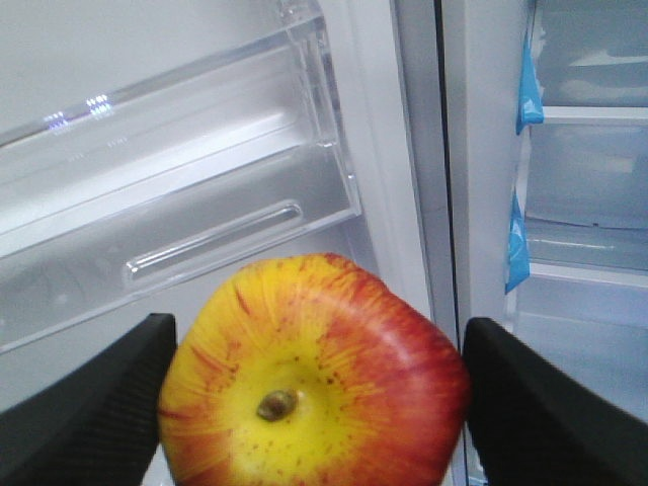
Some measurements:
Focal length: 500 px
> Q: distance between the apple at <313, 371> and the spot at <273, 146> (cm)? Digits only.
16.3
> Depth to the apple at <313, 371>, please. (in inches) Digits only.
3.7
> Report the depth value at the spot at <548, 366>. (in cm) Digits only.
9.4
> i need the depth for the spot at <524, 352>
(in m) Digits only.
0.101
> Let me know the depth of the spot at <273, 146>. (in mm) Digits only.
241
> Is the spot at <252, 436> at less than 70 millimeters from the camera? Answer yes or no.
No.
